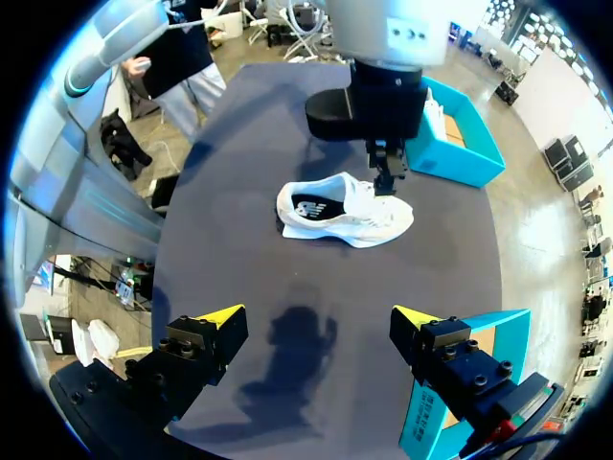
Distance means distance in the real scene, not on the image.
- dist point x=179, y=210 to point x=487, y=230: 88.5 cm
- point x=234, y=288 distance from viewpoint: 38.5 cm
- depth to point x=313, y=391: 33.2 cm
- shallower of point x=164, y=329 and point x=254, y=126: Point x=164, y=329
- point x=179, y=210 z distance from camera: 42.4 cm
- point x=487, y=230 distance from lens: 47.3 cm
